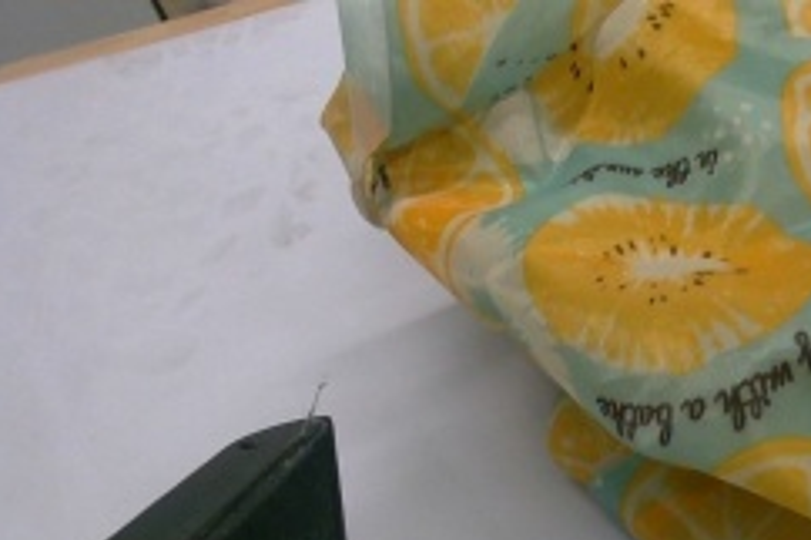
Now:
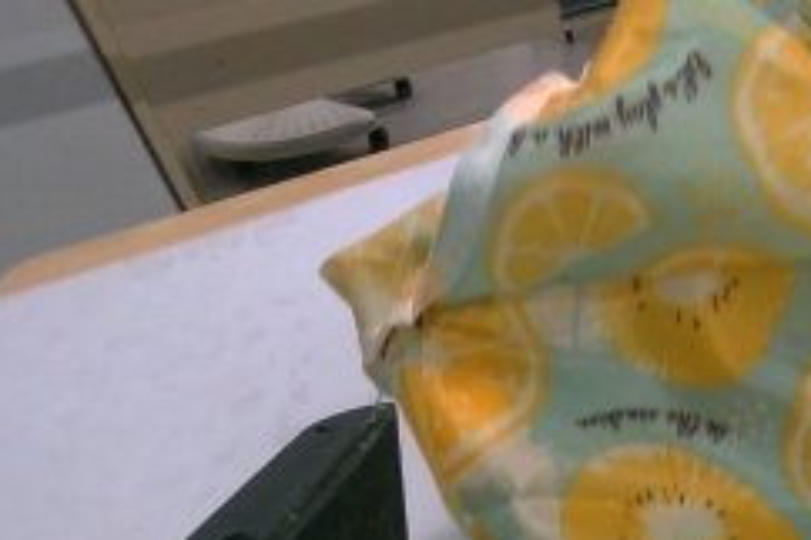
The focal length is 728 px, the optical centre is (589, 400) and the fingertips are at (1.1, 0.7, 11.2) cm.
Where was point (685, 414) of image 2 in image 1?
[672, 163]
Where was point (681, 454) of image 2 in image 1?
[671, 206]
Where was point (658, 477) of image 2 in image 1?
[642, 227]
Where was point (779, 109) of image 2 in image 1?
out of view
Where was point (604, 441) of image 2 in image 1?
[574, 196]
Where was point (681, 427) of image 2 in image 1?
[672, 178]
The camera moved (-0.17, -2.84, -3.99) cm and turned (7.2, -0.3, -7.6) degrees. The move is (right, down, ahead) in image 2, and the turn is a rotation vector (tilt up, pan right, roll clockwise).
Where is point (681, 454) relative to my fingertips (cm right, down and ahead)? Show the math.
Match in image 1: (671, 206)
Lens distortion: small
With the camera's turn undone = (671, 206) rotated by (-7.2, 0.3, 7.6) degrees = (691, 313)
Disparity in y = 313 - 454 = -141 px
Pixels from centre = 313 - 400 = -87 px
Depth = (focal length * move down - pixels from centre * move ahead) / disparity = (728 * (-2.84) - (-87) * (-3.99)) / (-141) = (-2067.52 - 347.13) / (-141) = -2414.65 / (-141) = 17.1 cm
Right of the camera = (x - centre x) * depth / focal length = (681 - 589) * 17.1 / 728 = 2.2 cm
Down from the camera = (y - centre y) * depth / focal length = (454 - 400) * 17.1 / 728 = 1.3 cm
Offset = (right, down, depth) - fingertips = (2.2, 1.3, 17.1) - (1.1, 0.7, 11.2) = (1.1, 0.6, 5.9) cm
Would the fingertips close on that exact spot? no
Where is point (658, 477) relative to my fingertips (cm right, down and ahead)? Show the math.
Match in image 1: (642, 227)
Lens distortion: small
With the camera's turn undone = (642, 227) rotated by (-7.2, 0.3, 7.6) degrees = (661, 330)
Disparity in y = 330 - 477 = -147 px
Pixels from centre = 330 - 400 = -70 px
Depth = (focal length * move down - pixels from centre * move ahead) / disparity = (728 * (-2.84) - (-70) * (-3.99)) / (-147) = (-2067.52 - 279.3) / (-147) = -2346.82 / (-147) = 16.0 cm
Right of the camera = (x - centre x) * depth / focal length = (658 - 589) * 16.0 / 728 = 1.5 cm
Down from the camera = (y - centre y) * depth / focal length = (477 - 400) * 16.0 / 728 = 1.7 cm
Offset = (right, down, depth) - fingertips = (1.5, 1.7, 16.0) - (1.1, 0.7, 11.2) = (0.4, 1.0, 4.8) cm
Would the fingertips close on that exact spot? no
